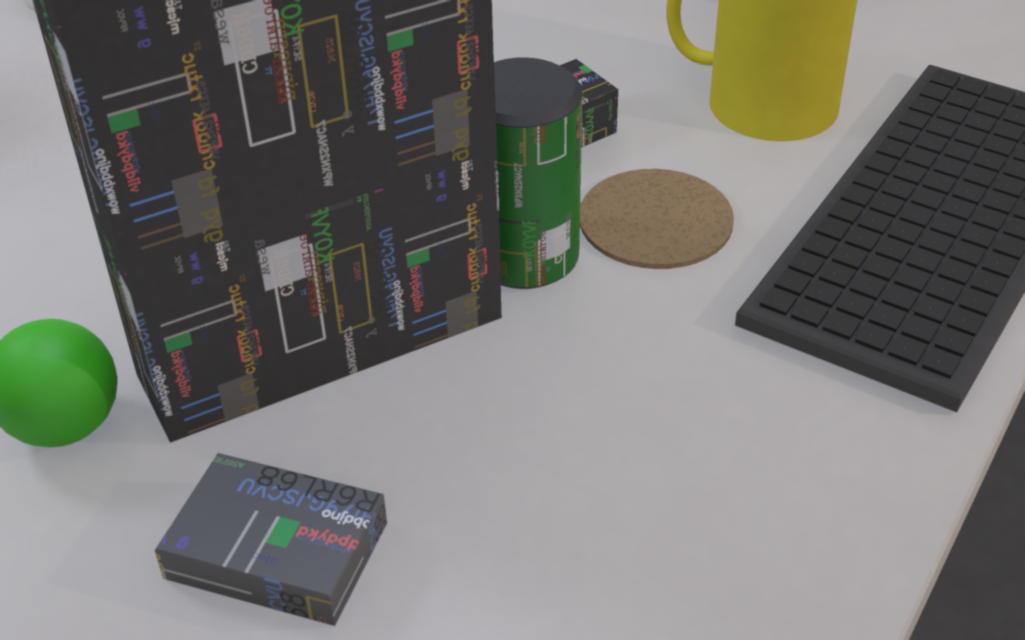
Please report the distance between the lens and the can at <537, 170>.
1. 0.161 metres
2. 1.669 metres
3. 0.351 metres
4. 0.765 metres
4. 0.765 metres
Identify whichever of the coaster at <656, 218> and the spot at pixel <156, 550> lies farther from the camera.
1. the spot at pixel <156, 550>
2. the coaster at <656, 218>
2. the coaster at <656, 218>
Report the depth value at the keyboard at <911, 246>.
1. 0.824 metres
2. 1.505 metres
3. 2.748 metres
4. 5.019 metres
1. 0.824 metres
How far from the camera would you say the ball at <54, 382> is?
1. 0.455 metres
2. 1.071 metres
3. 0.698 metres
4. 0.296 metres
3. 0.698 metres
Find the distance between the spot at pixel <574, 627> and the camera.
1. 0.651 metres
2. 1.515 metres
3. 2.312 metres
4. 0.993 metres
1. 0.651 metres
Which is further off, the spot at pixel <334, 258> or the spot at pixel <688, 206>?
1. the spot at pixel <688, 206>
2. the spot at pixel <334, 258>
1. the spot at pixel <688, 206>
